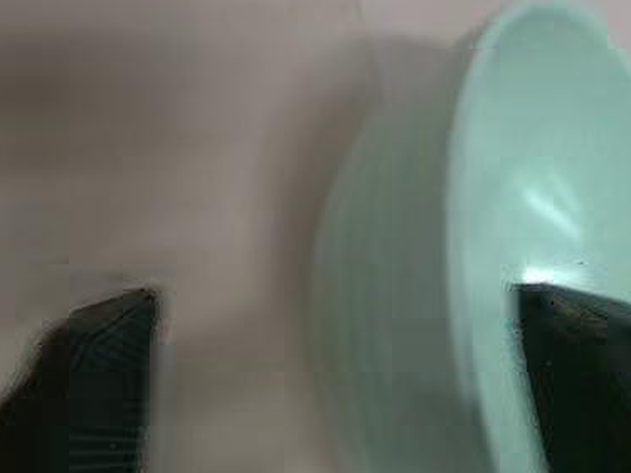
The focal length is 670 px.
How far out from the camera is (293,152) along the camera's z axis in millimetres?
157

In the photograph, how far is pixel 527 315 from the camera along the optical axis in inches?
3.86

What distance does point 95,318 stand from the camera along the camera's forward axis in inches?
3.22

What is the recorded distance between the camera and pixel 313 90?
17.0cm

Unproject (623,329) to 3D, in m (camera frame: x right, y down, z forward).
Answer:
(0.035, 0.011, 0.078)

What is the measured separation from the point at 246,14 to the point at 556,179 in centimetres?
10.8

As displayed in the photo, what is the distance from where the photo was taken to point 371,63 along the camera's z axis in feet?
0.627

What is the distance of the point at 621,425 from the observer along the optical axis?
71 mm

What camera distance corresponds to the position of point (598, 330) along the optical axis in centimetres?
7.9

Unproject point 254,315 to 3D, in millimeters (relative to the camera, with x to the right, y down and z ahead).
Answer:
(-12, 16, 131)

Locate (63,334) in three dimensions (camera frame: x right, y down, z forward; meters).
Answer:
(-0.030, 0.011, 0.076)

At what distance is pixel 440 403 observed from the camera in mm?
103

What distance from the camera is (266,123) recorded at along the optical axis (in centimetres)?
15.3
